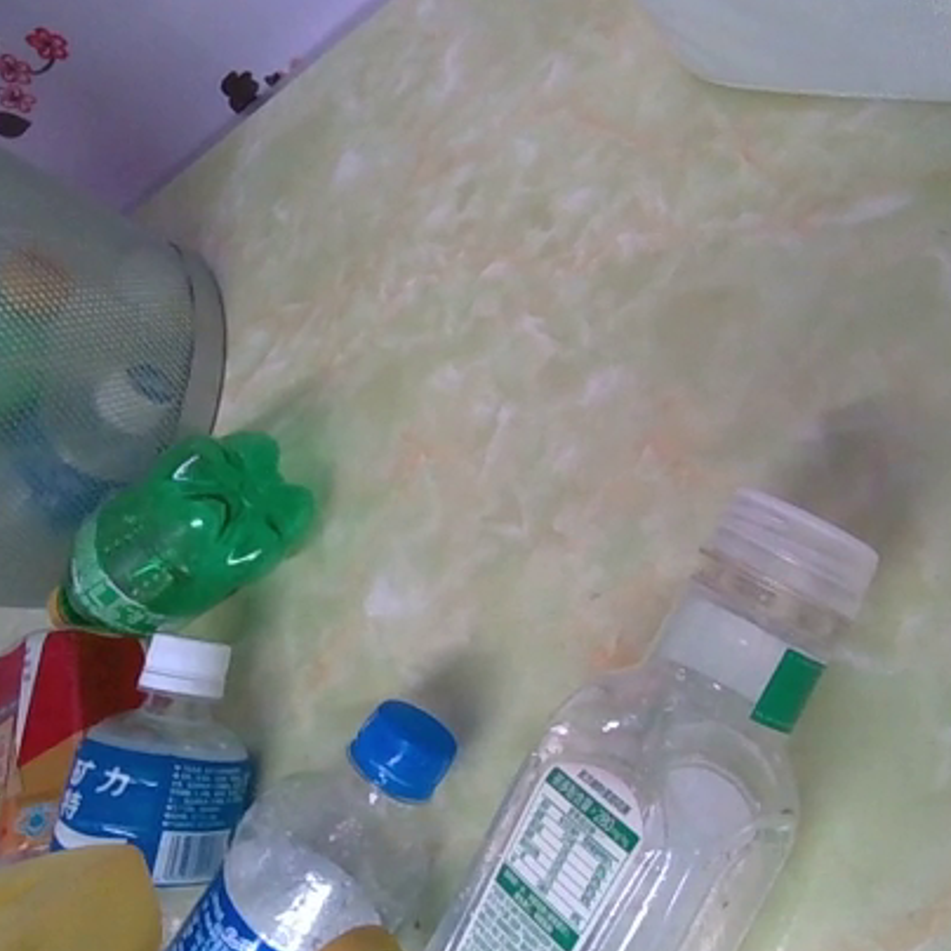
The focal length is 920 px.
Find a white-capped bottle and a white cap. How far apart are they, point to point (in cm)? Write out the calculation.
White-capped bottle: at (629, 860), depth: about 19.9 cm
White cap: at (187, 667), depth: about 35.0 cm
Difference in the image plane: about 16.5 cm
Depth difference = 35.0 - 19.9 = 15.1 cm
Distance = sqrt(difference in the image plane^2 + depth difference^2) = sqrt(16.5^2 + 15.1^2) = 22.4 cm
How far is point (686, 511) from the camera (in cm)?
28.0
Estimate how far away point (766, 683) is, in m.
0.212
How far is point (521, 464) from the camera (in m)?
0.324
